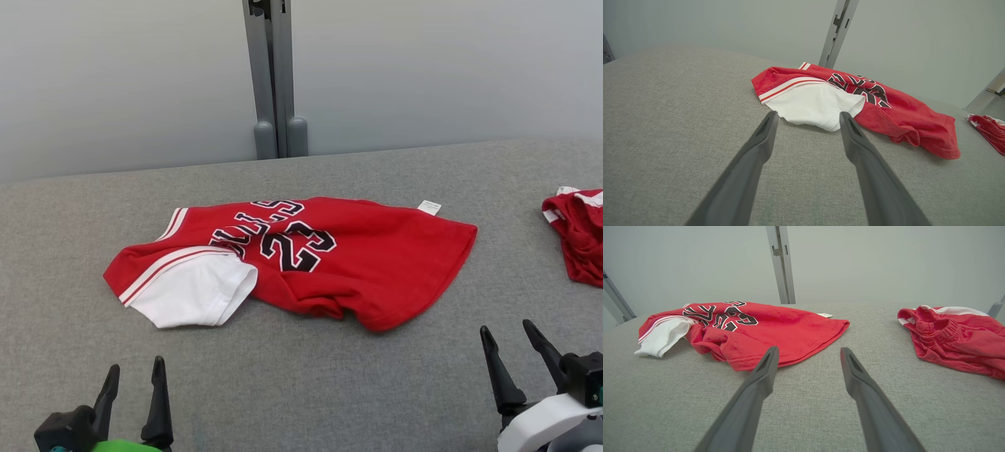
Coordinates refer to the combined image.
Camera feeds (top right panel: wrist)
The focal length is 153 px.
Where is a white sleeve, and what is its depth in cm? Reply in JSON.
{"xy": [816, 105], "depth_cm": 24.4}
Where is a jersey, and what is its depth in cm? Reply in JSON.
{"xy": [885, 116], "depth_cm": 24.3}
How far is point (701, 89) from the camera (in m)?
0.250
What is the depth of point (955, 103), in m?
0.924
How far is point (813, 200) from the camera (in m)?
0.164
